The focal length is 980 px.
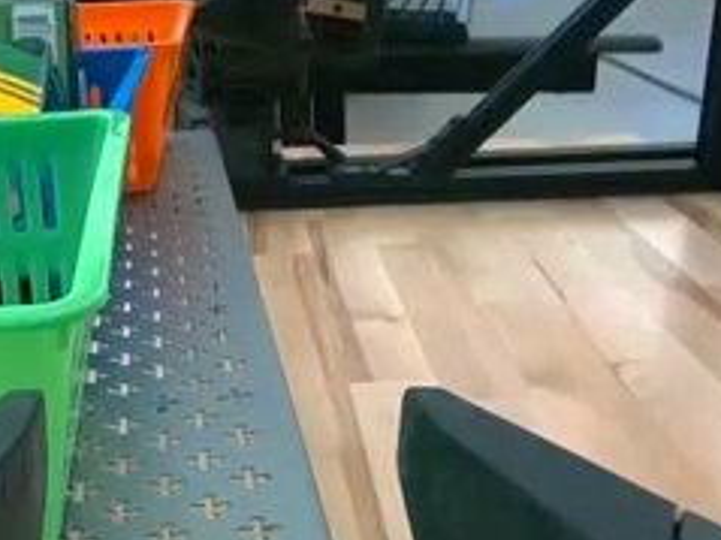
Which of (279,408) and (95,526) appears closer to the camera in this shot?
(95,526)

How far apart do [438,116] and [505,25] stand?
0.423 ft

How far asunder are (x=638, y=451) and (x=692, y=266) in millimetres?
234

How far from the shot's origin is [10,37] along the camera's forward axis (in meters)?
0.266

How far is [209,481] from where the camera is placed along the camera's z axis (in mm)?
182

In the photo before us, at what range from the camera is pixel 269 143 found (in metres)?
0.758

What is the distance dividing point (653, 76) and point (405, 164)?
0.267 metres

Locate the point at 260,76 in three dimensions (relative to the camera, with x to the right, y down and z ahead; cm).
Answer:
(-7.4, -14.1, 71.3)

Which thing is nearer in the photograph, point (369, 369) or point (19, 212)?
point (19, 212)

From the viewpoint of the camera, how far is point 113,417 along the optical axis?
0.201 metres

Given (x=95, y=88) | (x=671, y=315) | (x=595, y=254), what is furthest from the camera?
(x=595, y=254)

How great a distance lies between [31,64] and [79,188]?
0.058m

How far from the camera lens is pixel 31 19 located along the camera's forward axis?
0.273m

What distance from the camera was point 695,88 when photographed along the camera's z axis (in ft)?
2.892

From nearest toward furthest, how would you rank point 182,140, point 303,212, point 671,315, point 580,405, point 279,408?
point 279,408 < point 182,140 < point 580,405 < point 671,315 < point 303,212

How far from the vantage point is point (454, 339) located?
0.555 meters

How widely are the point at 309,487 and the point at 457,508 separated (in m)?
0.089

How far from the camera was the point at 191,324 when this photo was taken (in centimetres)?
24.7

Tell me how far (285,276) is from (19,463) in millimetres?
548

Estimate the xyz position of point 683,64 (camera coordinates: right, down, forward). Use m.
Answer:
(0.262, -0.172, 0.892)

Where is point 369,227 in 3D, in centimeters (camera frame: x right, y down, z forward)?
(0.3, -3.0, 72.0)

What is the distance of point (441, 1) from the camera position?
1.170 metres

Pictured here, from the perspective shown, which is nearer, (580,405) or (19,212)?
(19,212)
